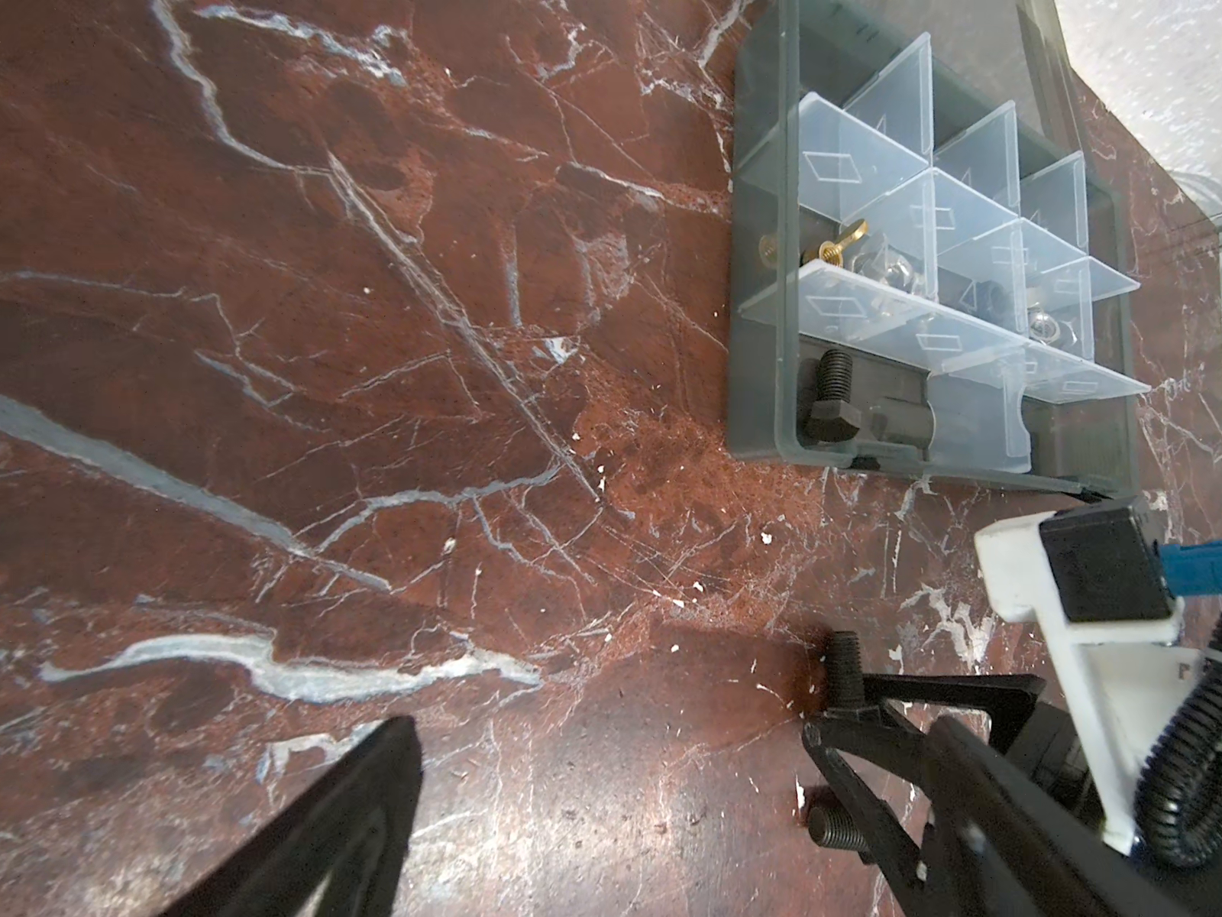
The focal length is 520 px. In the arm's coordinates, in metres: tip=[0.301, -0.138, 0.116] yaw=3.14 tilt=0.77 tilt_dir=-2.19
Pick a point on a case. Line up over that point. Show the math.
Case: pixel (748, 397)
Spot straight below the gripper: (527, 643)
Offset right in the picture ≈ 0.083 m
Offset up in the picture ≈ 0.089 m
Picture right, in the arm's axes = (cos(yaw), sin(yaw)) = (cos(3.14), sin(3.14)) = (-1.000, 0.002)
Picture up, in the arm's axes = (-sin(yaw), cos(yaw)) = (-0.002, -1.000)
Move = offset right × picture right + offset up × picture up = 0.083 × (-1.000, 0.002) + 0.089 × (-0.002, -1.000) = (-0.083, -0.089) m
Target = tip + move = (0.301, -0.138) + (-0.083, -0.089) = (0.218, -0.227) m
Length of the move = √((-0.083)² + (-0.089)²) = 0.122 m
Lined up already (within 0.02 m)? 0.122 ≥ 0.02, so no
